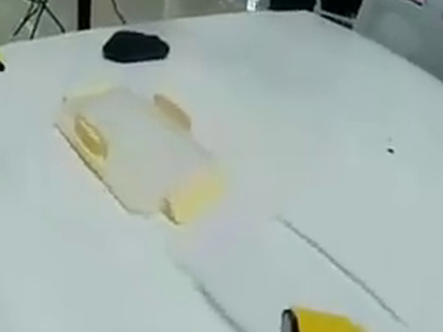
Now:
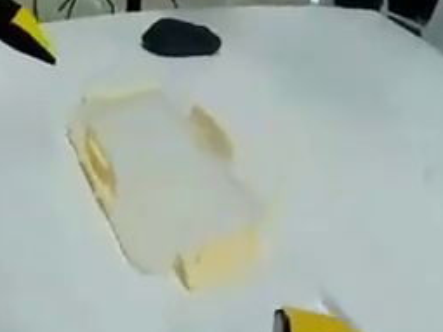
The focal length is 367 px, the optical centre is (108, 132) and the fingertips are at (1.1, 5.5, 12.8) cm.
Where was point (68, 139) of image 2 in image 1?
[57, 129]
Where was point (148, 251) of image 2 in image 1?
[139, 198]
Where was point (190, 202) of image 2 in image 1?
[165, 164]
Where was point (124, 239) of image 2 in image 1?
[117, 191]
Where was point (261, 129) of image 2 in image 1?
[214, 110]
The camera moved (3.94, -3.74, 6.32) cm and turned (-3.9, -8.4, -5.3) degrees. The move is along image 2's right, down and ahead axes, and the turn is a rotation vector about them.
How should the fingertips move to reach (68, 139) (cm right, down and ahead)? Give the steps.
Same point in image 1: (57, 129)
Lens distortion: small
Without the rotation = (57, 129) rotated by (3.9, 8.4, 5.3) degrees = (113, 102)
Shift in x = 113 - 68 = 45 px
Pixels from centre = 113 - 108 = 5 px
Depth = (focal length * move right - pixels from centre * move ahead) / shift = (367 * 3.94 - 5 * 6.32) / 45 = (1445.98 - 31.6) / 45 = 1414.38 / 45 = 31.4 cm
Right of the camera = (x - centre x) * depth / focal length = (68 - 108) * 31.4 / 367 = -3.4 cm
Down from the camera = (y - centre y) * depth / focal length = (139 - 132) * 31.4 / 367 = 0.6 cm
From the fingertips = (right, down, depth) - fingertips = (-3.4, 0.6, 31.4) - (1.1, 5.5, 12.8) = (-4.5, -4.9, 18.6) cm
If I closed now, would that point be between the fingertips? no
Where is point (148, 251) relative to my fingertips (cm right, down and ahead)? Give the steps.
Same point in image 1: (139, 198)
Lens distortion: small
Without the rotation = (139, 198) rotated by (3.9, 8.4, 5.3) degrees = (188, 179)
Shift in y = 179 - 251 = -72 px
Pixels from centre = 179 - 132 = 47 px
Depth = (focal length * move down - pixels from centre * move ahead) / shift = (367 * (-3.74) - 47 * 6.32) / (-72) = (-1372.58 - 297.04) / (-72) = -1669.62 / (-72) = 23.2 cm
Right of the camera ≈ 2.7 cm
Down from the camera ≈ 7.8 cm
From the fingertips = (right, down, depth) - fingertips = (2.7, 7.8, 23.2) - (1.1, 5.5, 12.8) = (1.6, 2.3, 10.4) cm
If I closed now, would that point be between the fingertips? no
